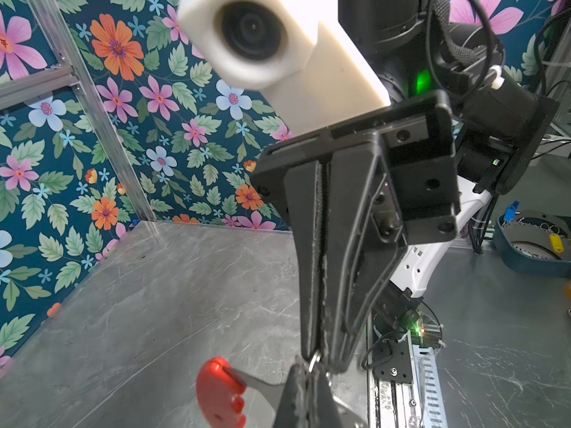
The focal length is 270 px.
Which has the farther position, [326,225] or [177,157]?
[177,157]

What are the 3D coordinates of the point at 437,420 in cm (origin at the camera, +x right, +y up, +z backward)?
(25.7, -32.7, -41.4)

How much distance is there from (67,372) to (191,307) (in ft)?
0.800

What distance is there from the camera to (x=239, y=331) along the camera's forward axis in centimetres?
58.0

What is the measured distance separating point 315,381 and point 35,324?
2.724 feet

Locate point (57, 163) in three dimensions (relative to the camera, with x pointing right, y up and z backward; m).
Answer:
(-0.534, 0.109, -0.691)

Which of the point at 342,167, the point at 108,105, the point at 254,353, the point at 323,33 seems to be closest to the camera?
the point at 323,33

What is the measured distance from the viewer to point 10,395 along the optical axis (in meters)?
0.531

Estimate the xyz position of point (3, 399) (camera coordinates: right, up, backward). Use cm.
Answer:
(-51.9, -32.2, -52.8)

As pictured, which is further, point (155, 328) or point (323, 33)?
point (155, 328)

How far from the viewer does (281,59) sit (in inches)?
3.40

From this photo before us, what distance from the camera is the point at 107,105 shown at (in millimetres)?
757

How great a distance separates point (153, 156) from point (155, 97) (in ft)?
0.561

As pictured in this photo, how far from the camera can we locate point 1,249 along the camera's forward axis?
59.2cm

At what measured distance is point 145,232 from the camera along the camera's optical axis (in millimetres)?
856

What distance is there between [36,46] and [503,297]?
3.795 ft

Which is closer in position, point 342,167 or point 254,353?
point 342,167

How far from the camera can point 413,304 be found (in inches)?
17.36

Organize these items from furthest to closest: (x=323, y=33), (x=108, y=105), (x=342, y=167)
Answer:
1. (x=108, y=105)
2. (x=342, y=167)
3. (x=323, y=33)

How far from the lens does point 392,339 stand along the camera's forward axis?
0.504m

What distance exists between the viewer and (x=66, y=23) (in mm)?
657

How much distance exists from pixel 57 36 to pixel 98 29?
92 millimetres

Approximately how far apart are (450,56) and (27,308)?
34.32 inches
